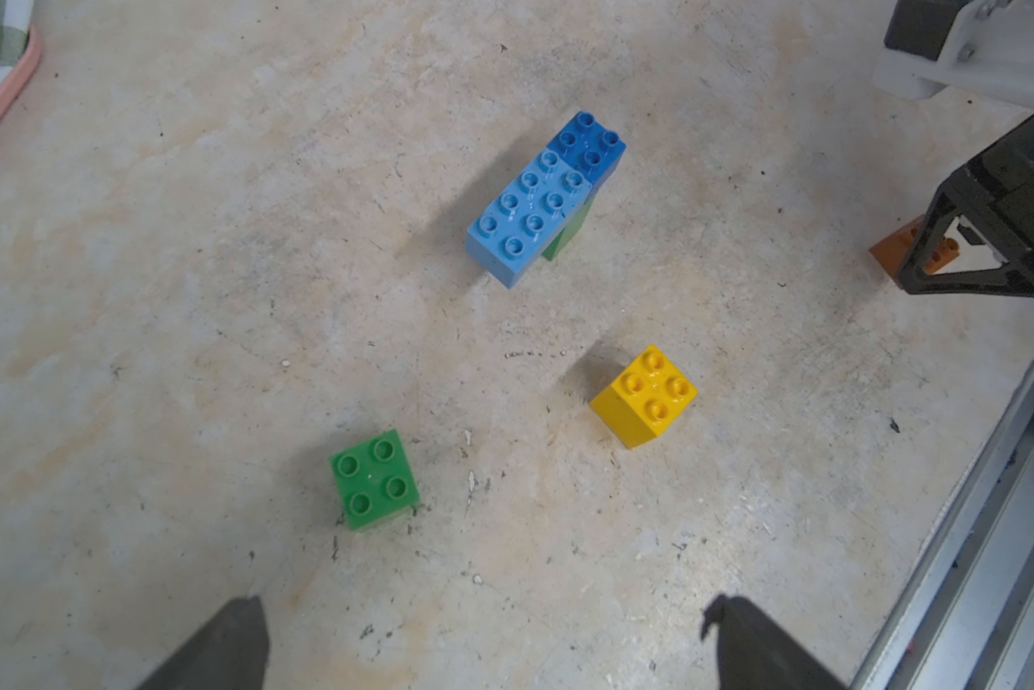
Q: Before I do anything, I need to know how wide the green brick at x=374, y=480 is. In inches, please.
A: 1.2 inches
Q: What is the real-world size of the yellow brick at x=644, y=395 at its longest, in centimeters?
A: 4.4 centimeters
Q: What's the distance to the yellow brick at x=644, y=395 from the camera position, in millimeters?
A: 246 millimeters
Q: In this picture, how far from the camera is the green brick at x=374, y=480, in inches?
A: 8.7 inches
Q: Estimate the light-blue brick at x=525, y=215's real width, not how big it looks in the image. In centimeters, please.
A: 3.2 centimeters
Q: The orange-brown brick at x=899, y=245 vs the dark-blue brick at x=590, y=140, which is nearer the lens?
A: the dark-blue brick
